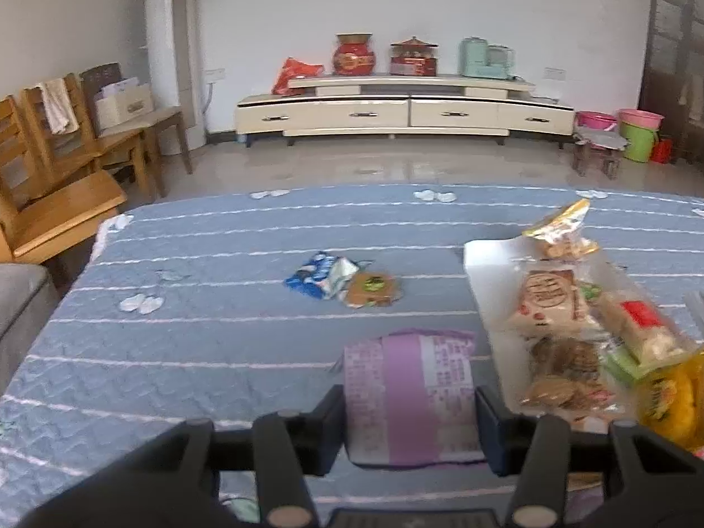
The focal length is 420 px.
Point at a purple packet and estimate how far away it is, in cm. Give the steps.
Position in the image: (410, 393)
Edges: (404, 331), (416, 467)
Apparent size = √((416 − 404)² + (467 − 331)²) = 137 px
Actual size ≈ 4.5 cm
Depth = focal length × actual size / apparent size = 420 × 4.5 / 137 = 13.8 cm
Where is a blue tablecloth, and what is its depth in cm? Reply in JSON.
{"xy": [193, 353], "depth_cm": 34.4}
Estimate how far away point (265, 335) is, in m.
0.370
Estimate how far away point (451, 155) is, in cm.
239.5
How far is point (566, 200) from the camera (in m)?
0.652
